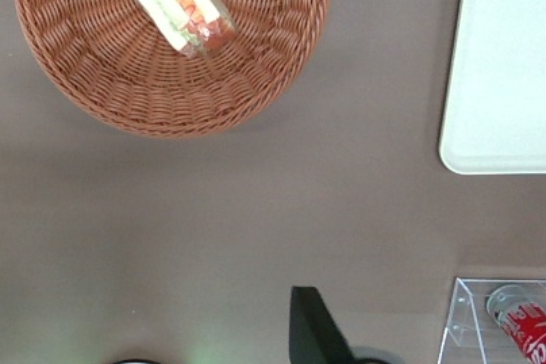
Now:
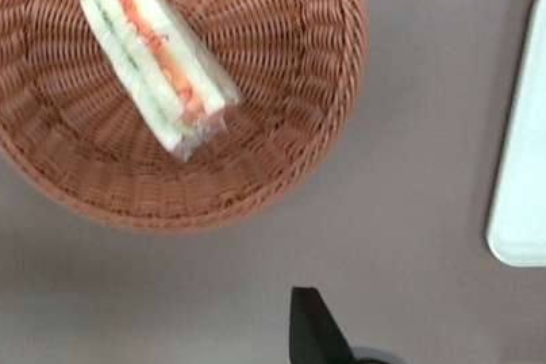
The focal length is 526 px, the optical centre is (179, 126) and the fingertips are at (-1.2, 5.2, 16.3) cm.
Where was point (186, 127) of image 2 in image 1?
[190, 32]
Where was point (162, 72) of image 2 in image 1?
out of view
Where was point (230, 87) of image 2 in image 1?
[225, 13]
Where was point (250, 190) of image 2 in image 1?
[242, 101]
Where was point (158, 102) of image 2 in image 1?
[169, 16]
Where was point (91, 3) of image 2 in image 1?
out of view
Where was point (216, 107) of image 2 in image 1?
[214, 18]
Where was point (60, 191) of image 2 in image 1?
[90, 103]
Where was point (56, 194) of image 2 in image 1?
[87, 105]
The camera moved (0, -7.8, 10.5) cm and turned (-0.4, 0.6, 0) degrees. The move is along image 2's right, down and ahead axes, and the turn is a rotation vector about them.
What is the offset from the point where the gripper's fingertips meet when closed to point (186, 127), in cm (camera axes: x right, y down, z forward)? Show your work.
In image 1: (190, 32)
Lens distortion: small
Without the rotation = (190, 32) rotated by (0.4, -0.6, 0) degrees = (185, 28)
Parallax in y = 28 − 127 = -99 px
Pixels from centre = 28 − 126 = -98 px
Depth = (focal length × move down − pixels from centre × move ahead) ÷ parallax = (526 × (-7.8) − (-98) × 10.5) ÷ (-99) = (-4102.8 − (-1029)) ÷ (-99) = -3073.8 ÷ (-99) = 31.0 cm
Right of the camera = (x − centre x) × depth ÷ focal length = (186 − 179) × 31.0 ÷ 526 = 0.4 cm
Down from the camera = (y − centre y) × depth ÷ focal length = (127 − 126) × 31.0 ÷ 526 = 0.1 cm
Offset = (right, down, depth) − fingertips = (0.4, 0.1, 31.0) − (-1.2, 5.2, 16.3) = (1.6, -5.1, 14.7) cm
If I closed now, would that point be between the fingertips? no
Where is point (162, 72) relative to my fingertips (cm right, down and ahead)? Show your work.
In image 1: out of view, so can't triangulate
Depth by eye ≈ 32.7 cm
Right of the camera = (x − centre x) × depth ÷ focal length = (162 − 179) × 32.7 ÷ 526 = -1.1 cm
Down from the camera = (y − centre y) × depth ÷ focal length = (72 − 126) × 32.7 ÷ 526 = -3.4 cm
Offset = (right, down, depth) − fingertips = (-1.1, -3.4, 32.7) − (-1.2, 5.2, 16.3) = (0.1, -8.6, 16.4) cm
If I closed now, would that point be between the fingertips? no
